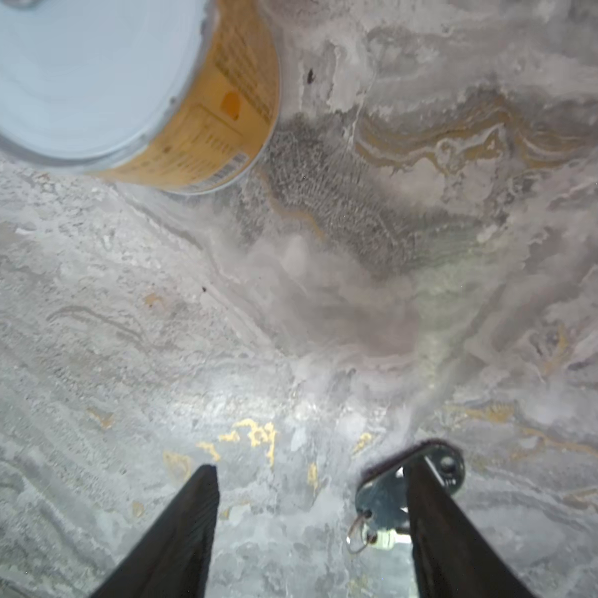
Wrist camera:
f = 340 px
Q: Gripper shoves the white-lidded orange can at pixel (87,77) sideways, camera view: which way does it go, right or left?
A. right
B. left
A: B
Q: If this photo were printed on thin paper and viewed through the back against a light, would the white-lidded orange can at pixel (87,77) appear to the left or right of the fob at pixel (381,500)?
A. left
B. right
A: B
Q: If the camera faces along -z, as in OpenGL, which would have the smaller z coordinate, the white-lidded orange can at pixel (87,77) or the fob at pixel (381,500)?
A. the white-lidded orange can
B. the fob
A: B
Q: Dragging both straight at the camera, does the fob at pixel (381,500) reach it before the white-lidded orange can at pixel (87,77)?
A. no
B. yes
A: A
